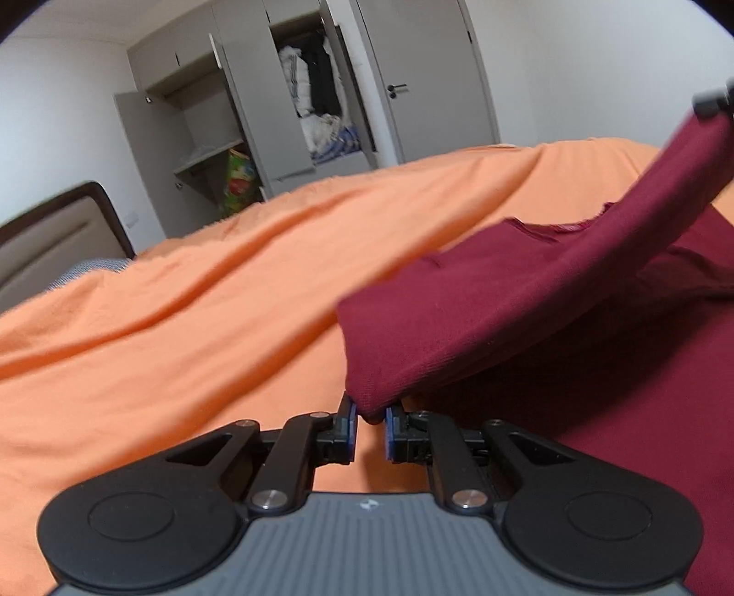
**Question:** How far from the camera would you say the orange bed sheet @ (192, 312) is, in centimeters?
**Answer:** I'd say 37.7cm.

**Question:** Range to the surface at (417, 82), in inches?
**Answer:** Close to 86.8in.

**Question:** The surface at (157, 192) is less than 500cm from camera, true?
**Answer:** yes

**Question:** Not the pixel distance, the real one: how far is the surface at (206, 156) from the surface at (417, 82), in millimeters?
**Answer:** Around 1892mm, point to point.

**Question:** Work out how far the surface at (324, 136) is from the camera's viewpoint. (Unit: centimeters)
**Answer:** Around 242.2cm.

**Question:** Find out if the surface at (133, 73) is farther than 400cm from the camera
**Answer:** no

